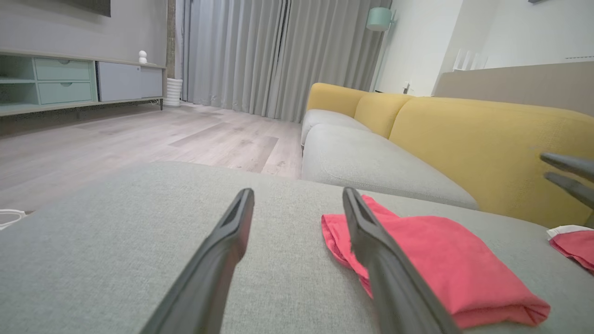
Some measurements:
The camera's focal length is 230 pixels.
The estimated depth of the mint-and-grey media cabinet at pixel (x=69, y=81) from the camera is 1.52 meters.
Measured from the camera, the closer of point (x=203, y=59) and the teal lamp shade at pixel (x=378, y=18) is the teal lamp shade at pixel (x=378, y=18).
Comparing how far point (x=106, y=168) and point (x=504, y=50) are from the camera, the nearer is point (x=106, y=168).
A string stretched from the mint-and-grey media cabinet at pixel (x=69, y=81) to point (x=128, y=192) would measure 1.93 meters.
Seen from the camera, point (x=128, y=192) lies at a depth of 0.34 meters.
The z-distance from the camera to point (x=510, y=250) is 0.36 meters.
